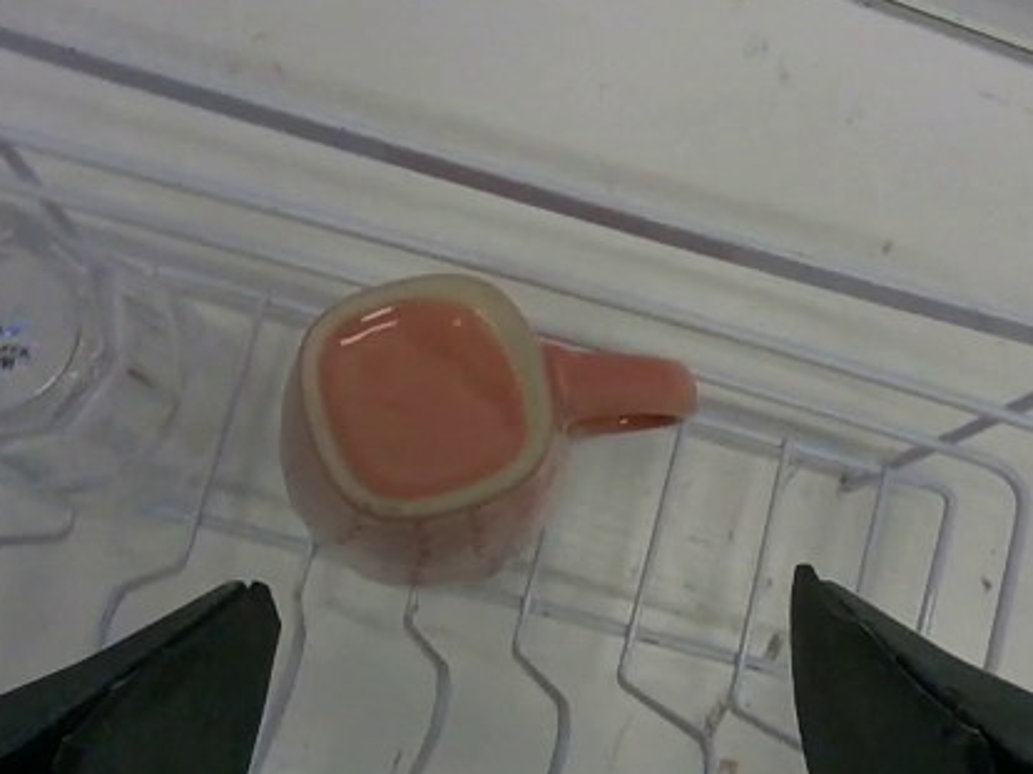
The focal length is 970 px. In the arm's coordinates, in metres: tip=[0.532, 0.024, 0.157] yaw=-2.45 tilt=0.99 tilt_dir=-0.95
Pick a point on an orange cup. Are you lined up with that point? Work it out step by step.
Orange cup: pixel (436, 416)
Spot straight below the gripper: (495, 644)
Gap right in the image ≈ -0.014 m
Gap up in the image ≈ 0.041 m
Image right, in the arm's axes = (cos(yaw), sin(yaw)) = (cos(-2.45), sin(-2.45)) = (-0.770, -0.638)
Image up, in the arm's axes = (-sin(yaw), cos(yaw)) = (0.638, -0.770)
Move = gap right × image right + gap up × image up = -0.014 × (-0.770, -0.638) + 0.041 × (0.638, -0.770) = (0.037, -0.023) m
Goal = tip + move = (0.532, 0.024) + (0.037, -0.023) = (0.569, 0.001) m
Distance to move = √(0.037² + (-0.023)²) = 0.044 m
Lined up (within 0.02 m)? 0.044 ≥ 0.02, so no
